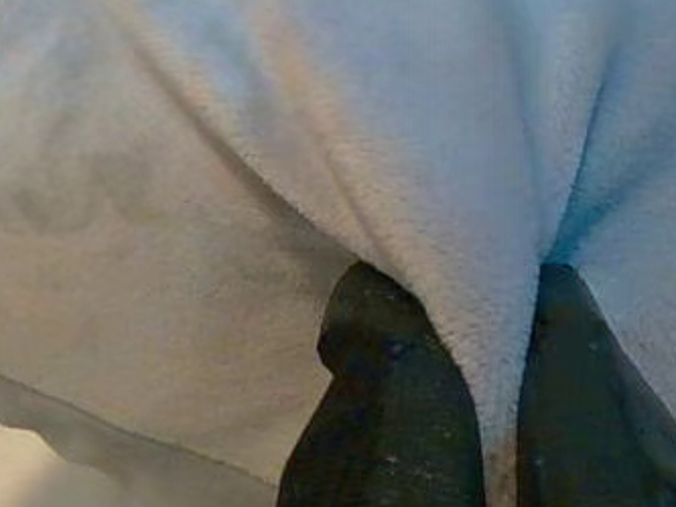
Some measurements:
Which object, the spot at (x=173, y=163) or the spot at (x=530, y=341), has more distance to the camera? Tell me briefly.
=> The spot at (x=173, y=163), I'd say.
Which object, the spot at (x=516, y=359) or the spot at (x=650, y=1), has more distance to the camera? Tell me briefly.
=> The spot at (x=650, y=1), I'd say.
Tell me the distance from the viewpoint to the spot at (x=563, y=451). Use centimetres. Tell me briefly.
=> Roughly 6.3cm.
Along the viewing direction, how far away is the spot at (x=417, y=264) (centimetres)? Tell me briefly.
=> Close to 7.7cm.
